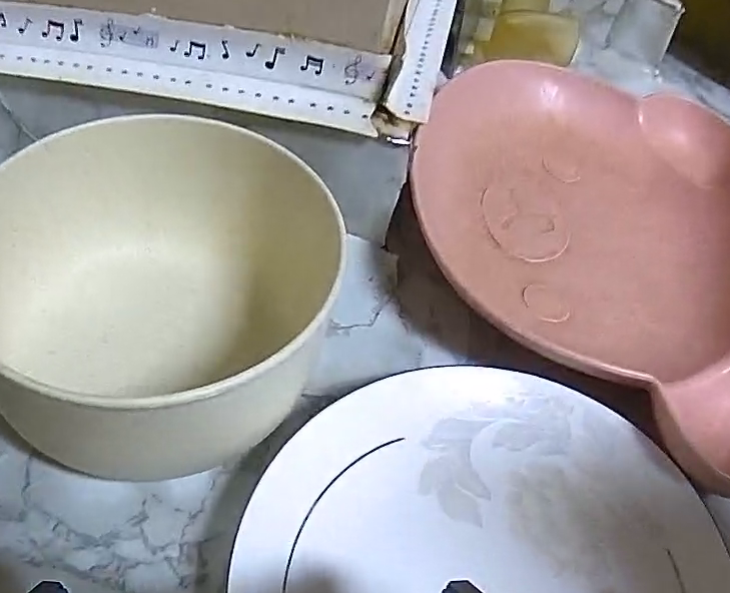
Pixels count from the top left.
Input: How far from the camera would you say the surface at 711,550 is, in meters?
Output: 0.213 meters
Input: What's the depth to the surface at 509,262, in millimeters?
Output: 295 millimeters
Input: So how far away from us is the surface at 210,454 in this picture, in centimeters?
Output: 19.8 centimeters
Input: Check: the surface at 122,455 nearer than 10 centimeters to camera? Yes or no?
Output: no
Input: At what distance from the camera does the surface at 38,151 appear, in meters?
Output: 0.216 meters
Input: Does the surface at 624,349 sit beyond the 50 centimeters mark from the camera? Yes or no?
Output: no
